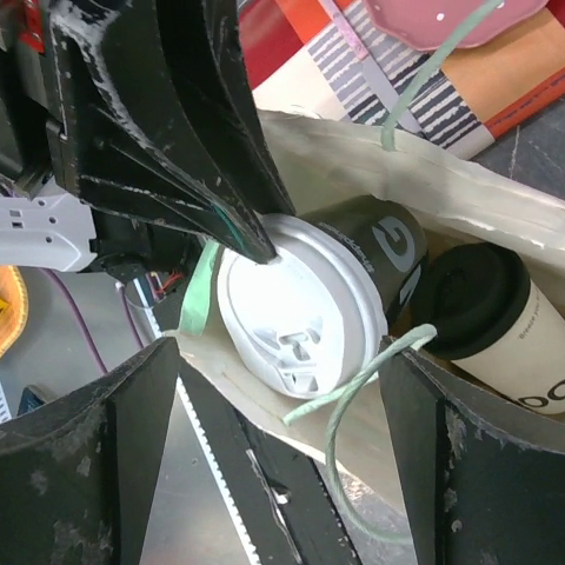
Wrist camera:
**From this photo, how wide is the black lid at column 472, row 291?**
Around 7.3 centimeters

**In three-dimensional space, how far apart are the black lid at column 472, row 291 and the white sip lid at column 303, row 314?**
Around 14.9 centimeters

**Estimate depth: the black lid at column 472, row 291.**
Around 29.6 centimeters

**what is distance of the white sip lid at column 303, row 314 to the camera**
Around 20.0 centimeters

